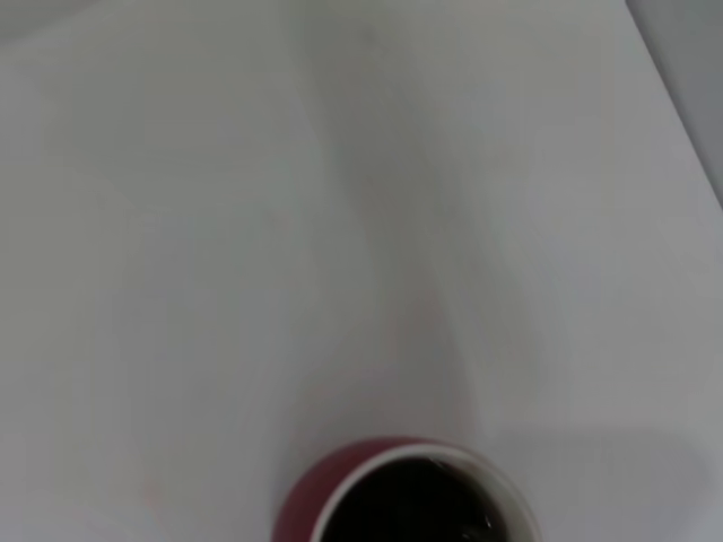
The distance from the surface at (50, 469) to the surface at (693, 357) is 31.1 centimeters.
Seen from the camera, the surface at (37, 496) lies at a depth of 27.9 centimeters.
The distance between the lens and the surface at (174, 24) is 36.3 centimeters.
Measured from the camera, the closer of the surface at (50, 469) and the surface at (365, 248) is the surface at (50, 469).
